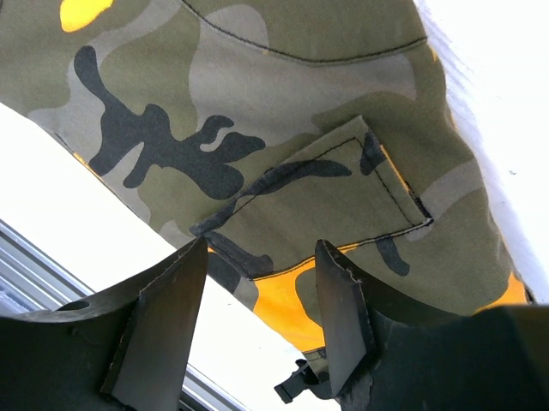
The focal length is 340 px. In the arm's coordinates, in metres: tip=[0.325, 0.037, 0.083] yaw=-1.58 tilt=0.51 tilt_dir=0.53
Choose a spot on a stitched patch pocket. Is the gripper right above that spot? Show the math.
Stitched patch pocket: pixel (343, 205)
Going straight down, the gripper lands at: (280, 214)
Error right in the image ≈ 0.033 m
Error up in the image ≈ 0.011 m
Image right, in the arm's axes = (cos(yaw), sin(yaw)) = (cos(-1.58), sin(-1.58)) = (-0.009, -1.000)
Image up, in the arm's axes = (-sin(yaw), cos(yaw)) = (1.000, -0.009)
Move = error right × image right + error up × image up = 0.033 × (-0.009, -1.000) + 0.011 × (1.000, -0.009) = (0.011, -0.033) m
Goal = tip + move = (0.325, 0.037) + (0.011, -0.033) = (0.336, 0.004) m
Distance to move = √(0.011² + (-0.033)²) = 0.035 m
Lined up (within 0.02 m)? 0.035 ≥ 0.02, so no
